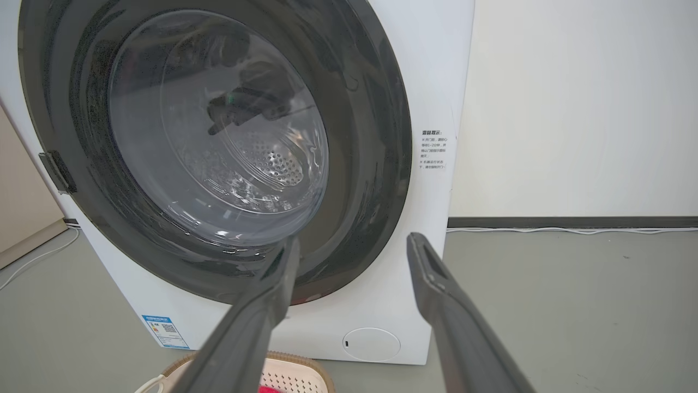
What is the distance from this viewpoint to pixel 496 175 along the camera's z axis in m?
0.947

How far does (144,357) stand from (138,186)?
52.5 cm

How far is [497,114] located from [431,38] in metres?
0.688

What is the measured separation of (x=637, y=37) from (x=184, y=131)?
1.144m

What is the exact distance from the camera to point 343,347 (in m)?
0.593

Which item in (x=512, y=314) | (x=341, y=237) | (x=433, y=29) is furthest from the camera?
(x=512, y=314)

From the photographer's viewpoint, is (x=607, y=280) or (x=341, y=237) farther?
(x=607, y=280)

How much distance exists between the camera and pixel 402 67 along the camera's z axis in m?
0.297

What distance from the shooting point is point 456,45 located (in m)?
0.280

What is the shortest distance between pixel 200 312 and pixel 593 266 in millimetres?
1172

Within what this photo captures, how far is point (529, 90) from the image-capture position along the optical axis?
2.587ft

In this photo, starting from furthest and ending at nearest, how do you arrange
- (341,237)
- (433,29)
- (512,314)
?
(512,314), (341,237), (433,29)

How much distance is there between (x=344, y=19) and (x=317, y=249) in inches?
11.19

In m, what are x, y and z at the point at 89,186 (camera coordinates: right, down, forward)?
(-0.403, -0.047, 0.395)

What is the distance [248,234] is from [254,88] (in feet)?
0.749

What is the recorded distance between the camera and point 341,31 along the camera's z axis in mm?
260

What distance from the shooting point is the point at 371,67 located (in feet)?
0.893

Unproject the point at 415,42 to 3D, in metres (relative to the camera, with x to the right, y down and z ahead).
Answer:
(0.070, -0.188, 0.284)

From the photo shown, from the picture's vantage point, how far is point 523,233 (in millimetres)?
1043

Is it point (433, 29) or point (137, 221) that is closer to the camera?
point (433, 29)

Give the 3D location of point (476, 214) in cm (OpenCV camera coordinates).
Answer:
(49.3, -1.0, 104.1)

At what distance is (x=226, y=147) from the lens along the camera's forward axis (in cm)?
41.5

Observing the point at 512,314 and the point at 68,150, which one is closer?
the point at 68,150
